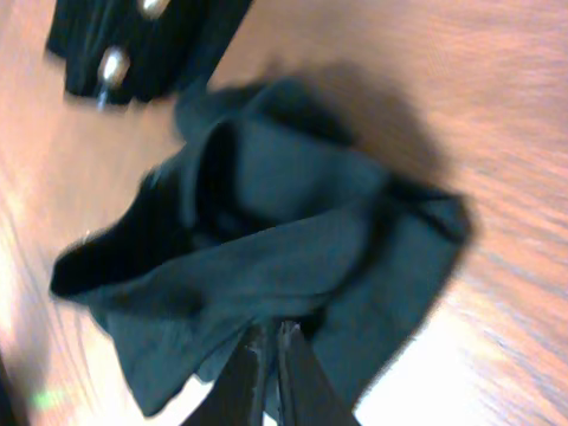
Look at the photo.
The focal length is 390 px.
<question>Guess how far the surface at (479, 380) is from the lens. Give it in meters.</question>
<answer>Approx. 0.204 m.</answer>
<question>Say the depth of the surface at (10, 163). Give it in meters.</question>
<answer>Approx. 0.579 m.</answer>
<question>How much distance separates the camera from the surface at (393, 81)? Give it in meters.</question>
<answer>Approx. 0.258 m.</answer>
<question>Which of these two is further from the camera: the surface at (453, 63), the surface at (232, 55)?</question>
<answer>The surface at (232, 55).</answer>
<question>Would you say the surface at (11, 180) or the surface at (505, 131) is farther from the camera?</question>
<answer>The surface at (11, 180).</answer>
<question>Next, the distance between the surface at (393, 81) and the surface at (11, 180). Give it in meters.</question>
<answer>Approx. 0.579 m.</answer>
